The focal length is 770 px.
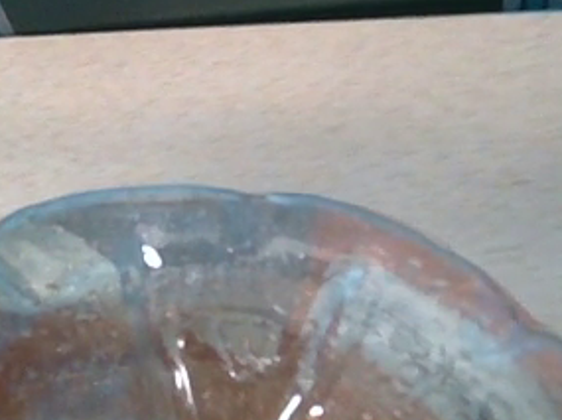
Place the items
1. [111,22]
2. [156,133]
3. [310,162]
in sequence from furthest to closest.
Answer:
[111,22]
[156,133]
[310,162]

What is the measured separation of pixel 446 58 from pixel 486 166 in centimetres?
12.0

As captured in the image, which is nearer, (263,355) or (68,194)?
(263,355)

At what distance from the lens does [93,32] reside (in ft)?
2.509

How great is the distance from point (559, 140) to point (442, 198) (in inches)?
3.90

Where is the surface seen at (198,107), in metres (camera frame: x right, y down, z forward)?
(-0.074, -0.091, 0.680)

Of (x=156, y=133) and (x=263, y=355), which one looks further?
(x=156, y=133)

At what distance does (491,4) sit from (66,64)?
403 millimetres

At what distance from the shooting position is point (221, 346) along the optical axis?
0.085 meters

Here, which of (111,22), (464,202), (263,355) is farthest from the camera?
(111,22)

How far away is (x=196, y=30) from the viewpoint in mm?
742

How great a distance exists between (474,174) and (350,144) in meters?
0.096

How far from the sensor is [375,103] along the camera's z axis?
65.3 cm

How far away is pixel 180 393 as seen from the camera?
0.083 metres

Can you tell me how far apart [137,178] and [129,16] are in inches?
7.81

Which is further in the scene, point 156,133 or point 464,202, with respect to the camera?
point 156,133

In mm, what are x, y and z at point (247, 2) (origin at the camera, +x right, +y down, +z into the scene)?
(-32, -196, 720)

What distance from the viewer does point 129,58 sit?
2.404ft

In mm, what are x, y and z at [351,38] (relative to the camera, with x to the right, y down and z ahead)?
(63, -155, 701)

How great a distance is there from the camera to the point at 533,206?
1.890 feet

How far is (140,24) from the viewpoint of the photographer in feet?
2.473

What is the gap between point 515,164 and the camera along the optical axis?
0.598 metres

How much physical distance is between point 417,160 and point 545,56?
14.9 centimetres
